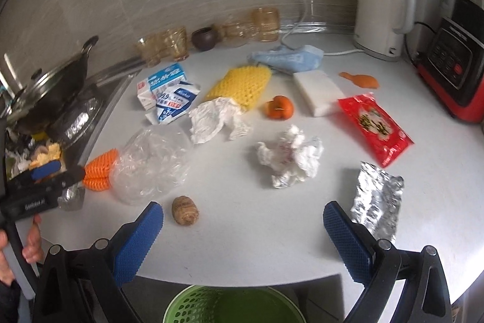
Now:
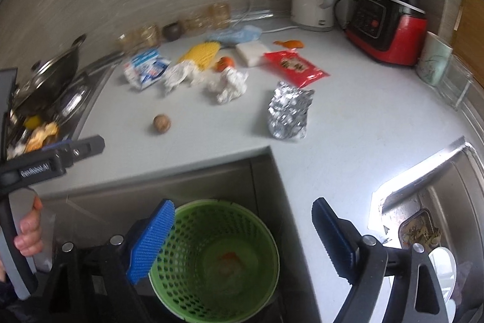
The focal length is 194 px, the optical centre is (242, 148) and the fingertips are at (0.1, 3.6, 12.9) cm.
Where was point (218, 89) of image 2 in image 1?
[274, 165]
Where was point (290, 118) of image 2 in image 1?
[373, 227]
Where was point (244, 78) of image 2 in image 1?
[317, 155]
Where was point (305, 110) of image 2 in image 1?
[393, 218]
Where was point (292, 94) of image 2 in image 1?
[376, 184]
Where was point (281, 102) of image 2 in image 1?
[365, 199]
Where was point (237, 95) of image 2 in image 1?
[305, 180]
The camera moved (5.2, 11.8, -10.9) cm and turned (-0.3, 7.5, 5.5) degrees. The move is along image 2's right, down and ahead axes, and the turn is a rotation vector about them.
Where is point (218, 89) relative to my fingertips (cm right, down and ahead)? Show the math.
Same point in image 1: (274, 165)
Lens distortion: small
Corrected for the turn = (274, 165) rotated by (0.3, -7.5, -5.5) degrees = (250, 162)
Parallax in y = 162 - 89 = 73 px
Pixels from centre = 162 - 148 = 14 px
Depth = (focal length * move down - pixels from centre * move ahead) / parallax = (194 * 11.8 - 14 * (-10.9)) / 73 = (2289.2 - (-152.6)) / 73 = 2441.8 / 73 = 33.4 cm
Right of the camera ~ -4.4 cm
Down from the camera ~ -10.6 cm
Offset = (right, down, depth) - fingertips = (-4.4, -10.6, 33.4) - (0.1, 3.6, 12.9) = (-4.5, -14.2, 20.5) cm
Is that point where the fingertips would close? no
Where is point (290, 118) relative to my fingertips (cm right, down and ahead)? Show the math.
Same point in image 1: (373, 227)
Lens distortion: too large to triangulate
Estimated depth ~ 28.7 cm
Right of the camera ~ 7.3 cm
Down from the camera ~ -4.6 cm
Offset = (right, down, depth) - fingertips = (7.3, -4.6, 28.7) - (0.1, 3.6, 12.9) = (7.2, -8.2, 15.8) cm
Is that point where the fingertips would close? no
